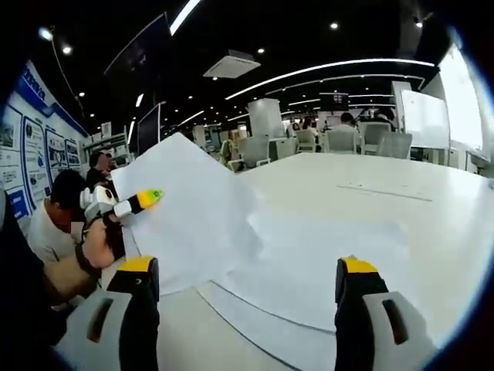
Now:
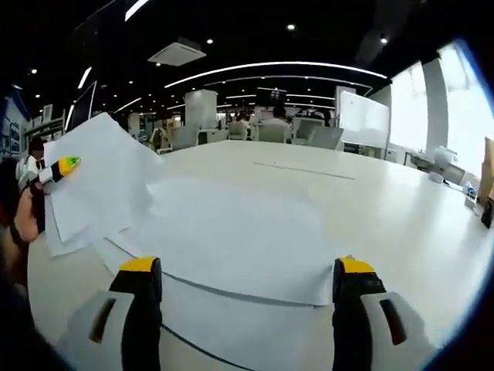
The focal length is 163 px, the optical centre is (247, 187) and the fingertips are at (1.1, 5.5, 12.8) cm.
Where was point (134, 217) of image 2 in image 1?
[241, 259]
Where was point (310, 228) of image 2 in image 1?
[400, 263]
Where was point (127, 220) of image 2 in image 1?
[232, 262]
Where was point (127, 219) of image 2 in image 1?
[232, 260]
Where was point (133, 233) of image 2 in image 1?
[242, 277]
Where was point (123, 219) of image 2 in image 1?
[228, 261]
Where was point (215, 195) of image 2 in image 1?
[314, 229]
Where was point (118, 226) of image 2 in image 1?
[222, 267]
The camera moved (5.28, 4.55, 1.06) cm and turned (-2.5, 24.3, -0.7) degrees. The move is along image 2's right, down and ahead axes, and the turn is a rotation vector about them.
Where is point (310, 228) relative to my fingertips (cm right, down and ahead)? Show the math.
In image 1: (400, 263)
Lens distortion: too large to triangulate
Depth ≈ 18.3 cm
Right of the camera ≈ 7.7 cm
Down from the camera ≈ 5.0 cm
From the fingertips = (right, down, depth) - fingertips = (7.7, 5.0, 18.3) - (1.1, 5.5, 12.8) = (6.6, -0.5, 5.5) cm
Between the fingers? no
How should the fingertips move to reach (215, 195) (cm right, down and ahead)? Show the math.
In image 1: (314, 229)
Lens distortion: too large to triangulate
Depth ≈ 26.7 cm
Right of the camera = (x - centre x) × depth / focal length = (215 - 247) × 26.7 / 163 = -5.2 cm
Down from the camera = (y - centre y) × depth / focal length = (195 - 187) × 26.7 / 163 = 1.3 cm
From the fingertips = (right, down, depth) - fingertips = (-5.2, 1.3, 26.7) - (1.1, 5.5, 12.8) = (-6.3, -4.2, 13.9) cm
Between the fingers? no
